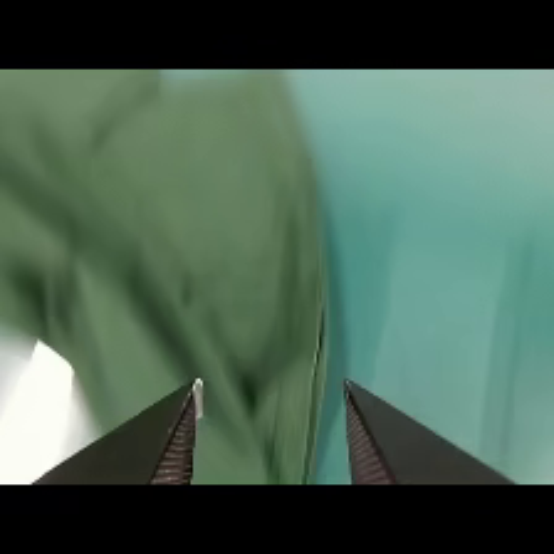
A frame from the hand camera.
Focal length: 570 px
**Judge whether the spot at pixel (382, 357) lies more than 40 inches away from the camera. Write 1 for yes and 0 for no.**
0

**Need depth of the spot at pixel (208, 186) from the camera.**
17.1 inches from the camera.

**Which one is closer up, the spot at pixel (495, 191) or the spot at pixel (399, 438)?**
Pretty sure it's the spot at pixel (399, 438).

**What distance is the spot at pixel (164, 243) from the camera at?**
16.7 inches.

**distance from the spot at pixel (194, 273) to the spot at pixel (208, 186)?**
That's roughly 2.8 inches.

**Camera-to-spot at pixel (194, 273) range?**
Roughly 16.5 inches from the viewpoint.

